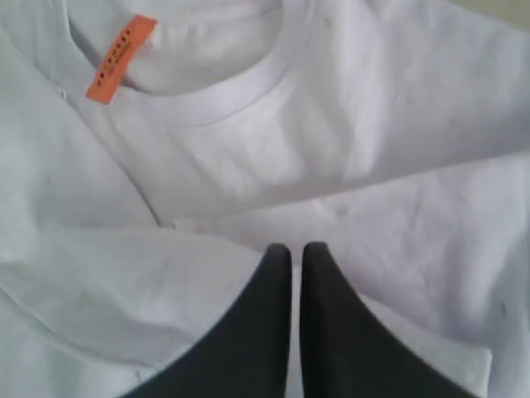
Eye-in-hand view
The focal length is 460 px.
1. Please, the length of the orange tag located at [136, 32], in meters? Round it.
About 0.05 meters.
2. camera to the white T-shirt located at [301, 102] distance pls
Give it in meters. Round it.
The white T-shirt located at [301, 102] sits about 0.21 meters away.
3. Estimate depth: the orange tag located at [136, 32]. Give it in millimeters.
Roughly 254 millimeters.
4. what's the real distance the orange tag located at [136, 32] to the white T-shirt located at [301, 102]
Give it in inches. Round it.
That's roughly 4 inches.
